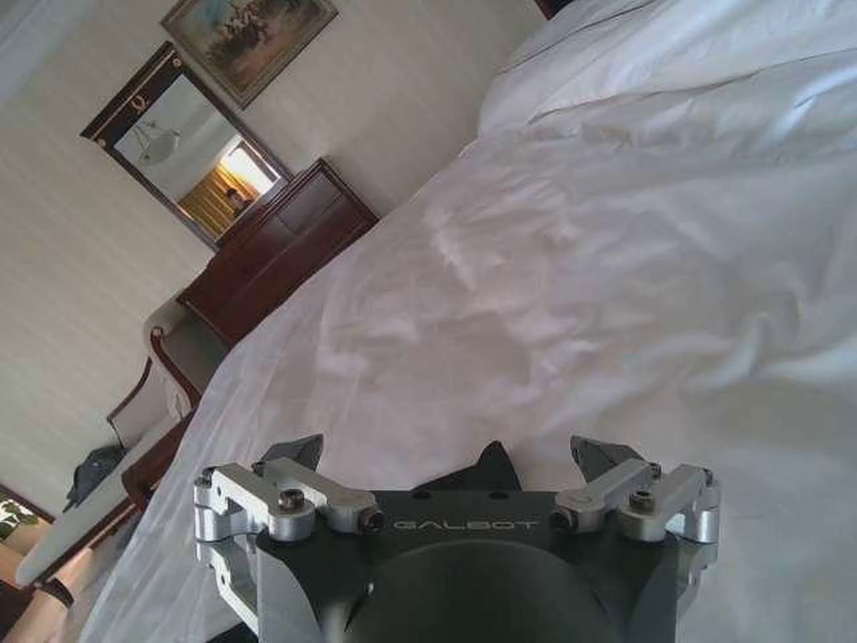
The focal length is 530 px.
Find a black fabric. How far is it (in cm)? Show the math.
Pixel: (102, 461)
Edges: (67, 498), (115, 446)
Span in the image = √((115 − 67)² + (498 − 446)²) = 71 px
True span ≈ 48.9 cm
Depth = focal length × true span ÷ span in the image = 530 × 48.9 ÷ 71 = 365.0 cm
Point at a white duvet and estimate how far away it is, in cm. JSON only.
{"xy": [626, 268], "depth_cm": 42.6}
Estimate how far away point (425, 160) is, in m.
3.345
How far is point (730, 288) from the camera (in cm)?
33.3
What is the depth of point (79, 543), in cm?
310.2
